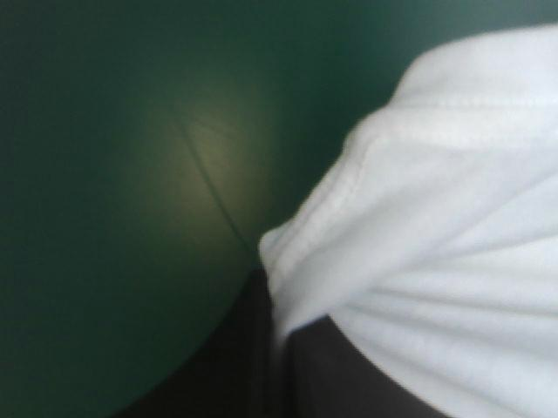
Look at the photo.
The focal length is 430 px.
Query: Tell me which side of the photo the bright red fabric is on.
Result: The fabric is white, and it's on the right.
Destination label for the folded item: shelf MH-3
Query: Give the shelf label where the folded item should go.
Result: MH-3
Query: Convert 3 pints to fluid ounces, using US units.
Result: 48 US fluid ounces
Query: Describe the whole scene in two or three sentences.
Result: A blurry close-up shows white fabric with a stitched, folded edge filling much of the right side. Behind it on the left is a dark green surface with a soft patch of reflected light and a thin dark line. A dark, unclear area lies along the bottom.
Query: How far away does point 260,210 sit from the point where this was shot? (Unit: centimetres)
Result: Approx. 18.1 centimetres.
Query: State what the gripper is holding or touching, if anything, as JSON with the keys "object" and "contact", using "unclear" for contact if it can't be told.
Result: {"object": "white fabric", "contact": "unclear"}
